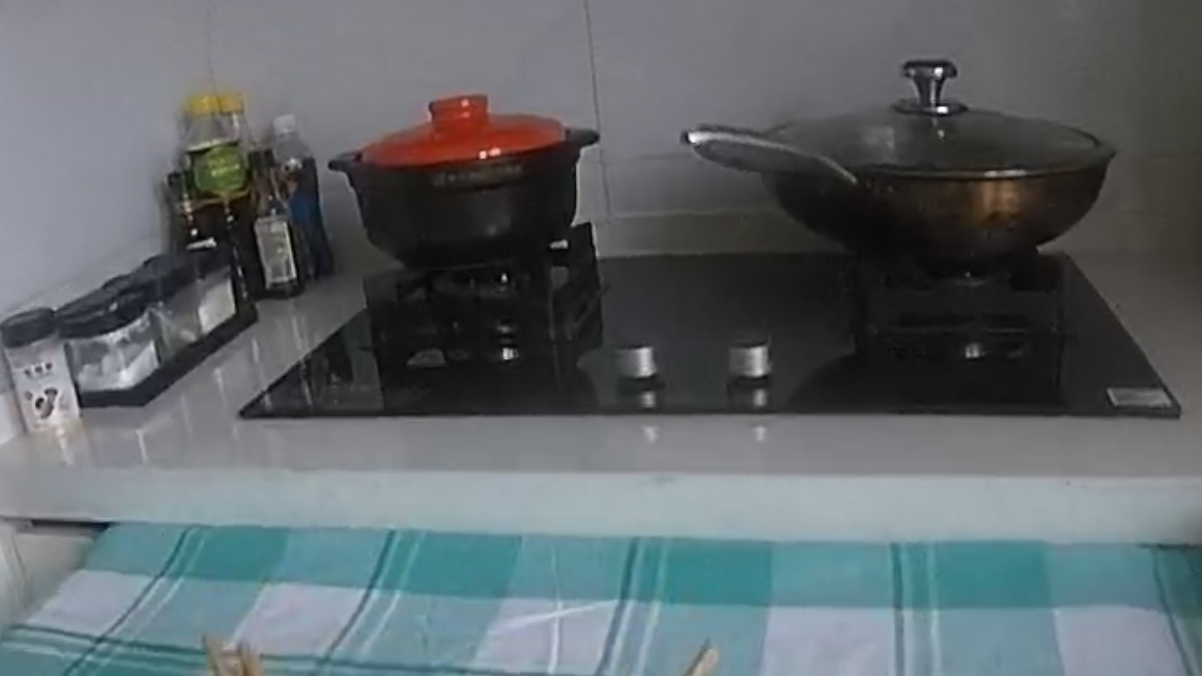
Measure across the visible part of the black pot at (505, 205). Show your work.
True size ≈ 19.8 cm
Edge pixels: (362, 214), (577, 189)
Apparent size = √((577 − 362)² + (214 − 189)²) = 216 px
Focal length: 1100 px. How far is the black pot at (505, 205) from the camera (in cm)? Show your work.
Depth = focal length × true size / apparent size = 1100 × 19.8 / 216 = 100.8 cm
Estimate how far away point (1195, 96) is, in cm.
95.0
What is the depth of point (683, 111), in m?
1.16
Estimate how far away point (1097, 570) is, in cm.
61.5
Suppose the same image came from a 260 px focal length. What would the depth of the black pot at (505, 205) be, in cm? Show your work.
Depth = focal length × true size / apparent size = 260 × 19.8 / 216 = 23.8 cm
